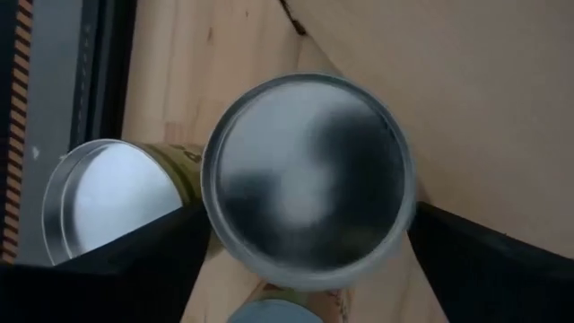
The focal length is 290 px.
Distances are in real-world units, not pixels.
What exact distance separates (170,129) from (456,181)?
184mm

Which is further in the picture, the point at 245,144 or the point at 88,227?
the point at 88,227

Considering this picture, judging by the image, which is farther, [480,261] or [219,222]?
[219,222]

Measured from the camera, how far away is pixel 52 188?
11.7 cm

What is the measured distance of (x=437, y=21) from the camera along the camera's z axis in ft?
0.410

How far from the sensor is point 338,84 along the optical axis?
9.0 centimetres

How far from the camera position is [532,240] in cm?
12.1

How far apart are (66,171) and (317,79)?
10.5cm

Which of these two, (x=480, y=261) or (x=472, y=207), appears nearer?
(x=480, y=261)

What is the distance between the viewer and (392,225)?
86mm

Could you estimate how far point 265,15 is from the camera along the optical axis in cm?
18.9

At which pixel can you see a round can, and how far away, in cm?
(308,179), 9.1 cm

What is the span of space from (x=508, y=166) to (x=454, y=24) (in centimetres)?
6.5

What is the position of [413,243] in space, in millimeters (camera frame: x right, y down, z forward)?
(44, 28, 103)

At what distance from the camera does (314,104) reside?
91 millimetres

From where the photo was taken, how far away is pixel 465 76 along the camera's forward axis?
0.405 feet

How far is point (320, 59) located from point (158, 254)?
0.152 meters

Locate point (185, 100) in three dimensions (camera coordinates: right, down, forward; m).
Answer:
(-0.074, -0.046, 0.208)
